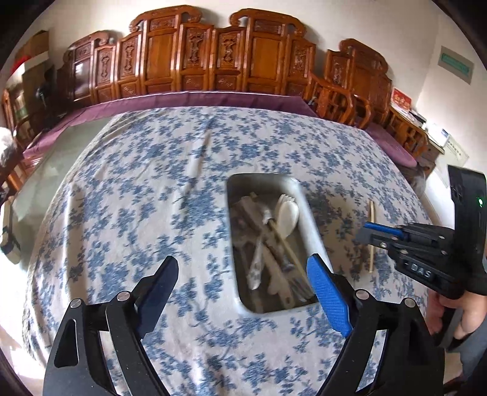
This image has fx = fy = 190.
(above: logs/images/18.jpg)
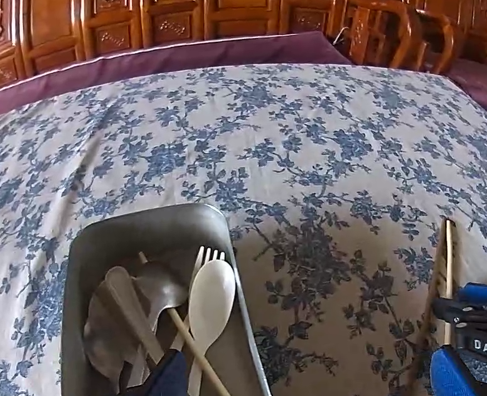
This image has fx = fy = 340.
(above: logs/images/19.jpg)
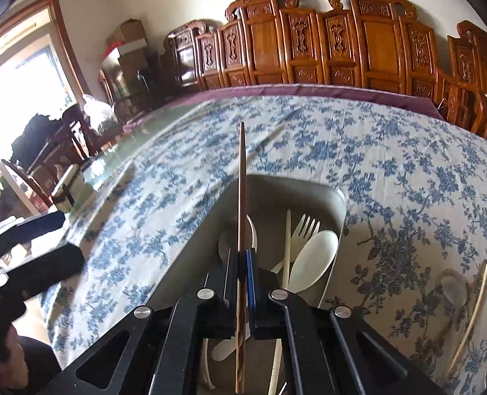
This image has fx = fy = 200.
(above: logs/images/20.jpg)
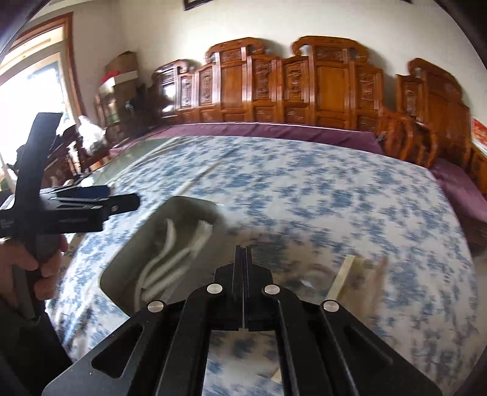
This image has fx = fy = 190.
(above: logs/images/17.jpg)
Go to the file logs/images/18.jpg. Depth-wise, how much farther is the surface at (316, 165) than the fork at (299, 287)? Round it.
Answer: 8 in behind.
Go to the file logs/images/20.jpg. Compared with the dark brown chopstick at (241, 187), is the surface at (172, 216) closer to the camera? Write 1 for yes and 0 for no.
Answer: 0
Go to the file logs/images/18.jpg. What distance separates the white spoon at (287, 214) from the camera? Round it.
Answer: I'd say 12 in.
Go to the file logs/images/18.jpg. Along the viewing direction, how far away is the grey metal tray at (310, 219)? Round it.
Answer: Roughly 10 in.
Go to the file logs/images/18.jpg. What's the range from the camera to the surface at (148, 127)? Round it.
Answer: Close to 18 in.
